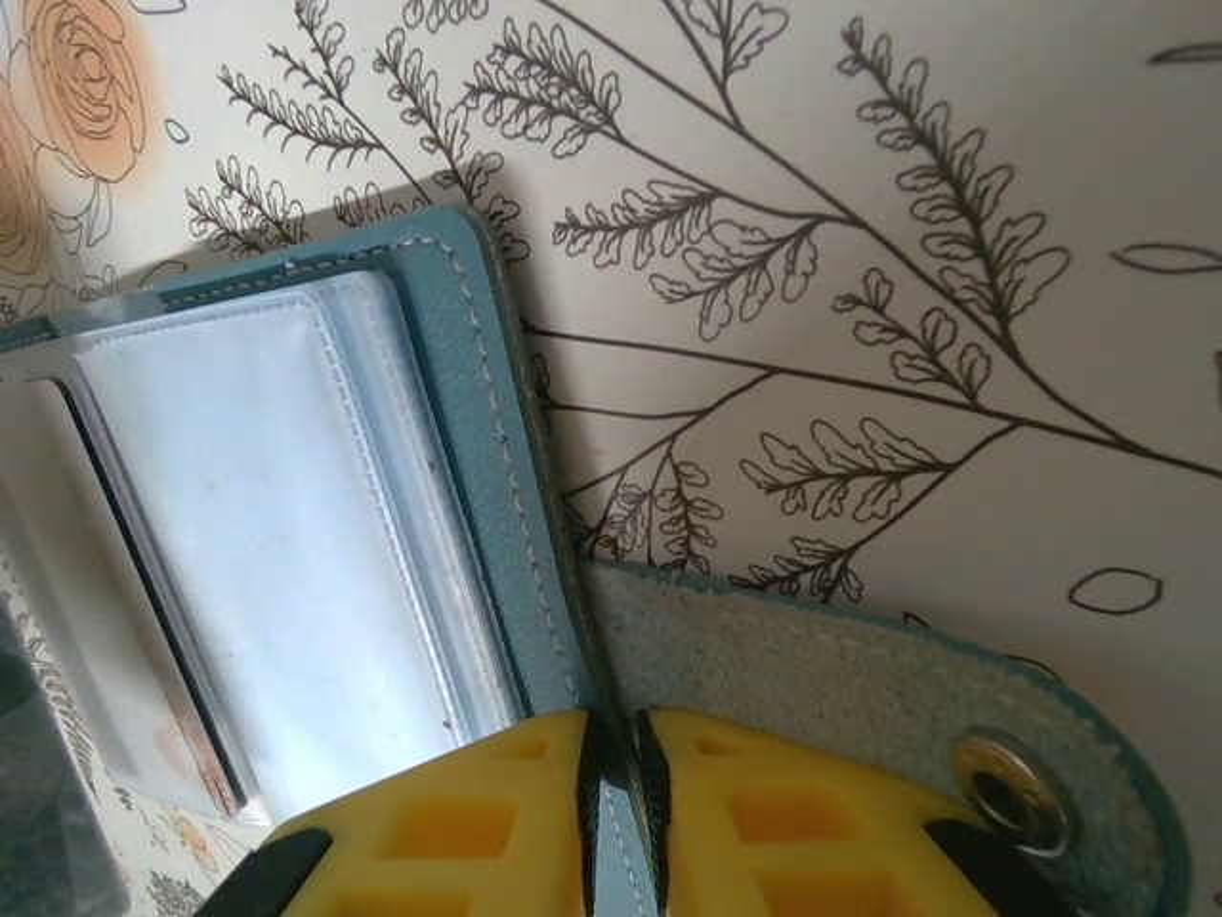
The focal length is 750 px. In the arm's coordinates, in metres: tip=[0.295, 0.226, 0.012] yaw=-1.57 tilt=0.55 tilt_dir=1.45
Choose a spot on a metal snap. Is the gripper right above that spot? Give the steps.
Metal snap: at (1003, 778)
Spot straight below the gripper: (626, 742)
Offset right in the image: about 0.040 m
Offset up in the image: about 0.015 m, after correcting for the viewing angle (in raw pixels, the point is below the landing spot)
Image right, in the arm's axes = (cos(yaw), sin(yaw)) = (cos(-1.57), sin(-1.57)) = (0.001, -1.000)
Image up, in the arm's axes = (-sin(yaw), cos(yaw)) = (1.000, 0.001)
Move = offset right * image right + offset up * image up = 0.040 * (0.001, -1.000) + 0.015 * (1.000, 0.001) = (0.015, -0.040) m
Target = tip + move = (0.295, 0.226) + (0.015, -0.040) = (0.310, 0.186) m
Length of the move = sqrt(0.015^2 + (-0.040)^2) = 0.043 m
Lined up (within 0.02 m)? 0.043 >= 0.02, so no
